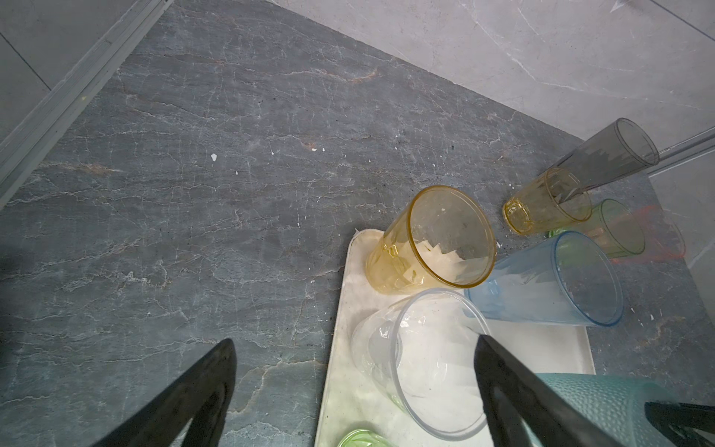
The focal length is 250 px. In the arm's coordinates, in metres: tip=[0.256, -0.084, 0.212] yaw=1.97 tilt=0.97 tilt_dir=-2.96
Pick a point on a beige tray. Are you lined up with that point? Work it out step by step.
Beige tray: pixel (552, 348)
Spot straight below the gripper: (298, 352)
Gap right in the image ≈ 0.357 m
Gap up in the image ≈ 0.002 m
Image right, in the arm's axes = (cos(yaw), sin(yaw)) = (cos(1.97), sin(1.97)) = (-0.389, 0.921)
Image up, in the arm's axes = (-sin(yaw), cos(yaw)) = (-0.921, -0.389)
Move = gap right · image right + gap up · image up = 0.357 · (-0.389, 0.921) + 0.002 · (-0.921, -0.389) = (-0.141, 0.328) m
Target = tip + move = (0.256, -0.084) + (-0.141, 0.328) = (0.115, 0.244) m
Distance to move = √((-0.141)² + 0.328²) = 0.357 m
Lined up (within 0.02 m)? 0.357 ≥ 0.02, so no
